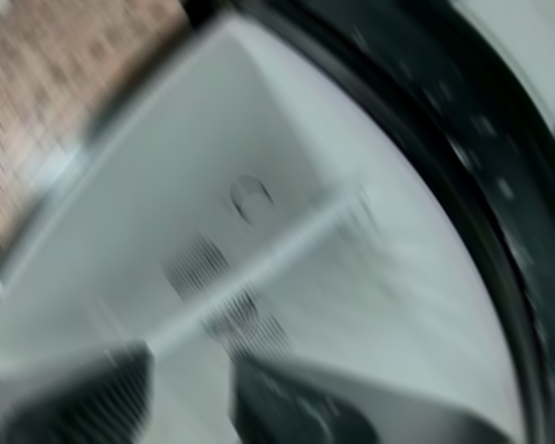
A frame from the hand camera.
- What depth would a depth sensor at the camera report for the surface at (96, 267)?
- Depth: 8.5 inches.
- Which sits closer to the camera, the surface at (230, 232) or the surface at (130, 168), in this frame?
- Looks like the surface at (130, 168).
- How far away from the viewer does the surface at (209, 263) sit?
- It's roughly 12.7 inches from the lens.
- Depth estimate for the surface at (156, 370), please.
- 12.6 inches.
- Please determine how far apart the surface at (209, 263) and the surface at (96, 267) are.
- They're about 5.9 inches apart.
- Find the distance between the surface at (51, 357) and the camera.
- About 7.2 inches.
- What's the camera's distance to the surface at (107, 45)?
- Estimated at 17.6 inches.
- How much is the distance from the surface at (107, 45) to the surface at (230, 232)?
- 23.1 inches or so.
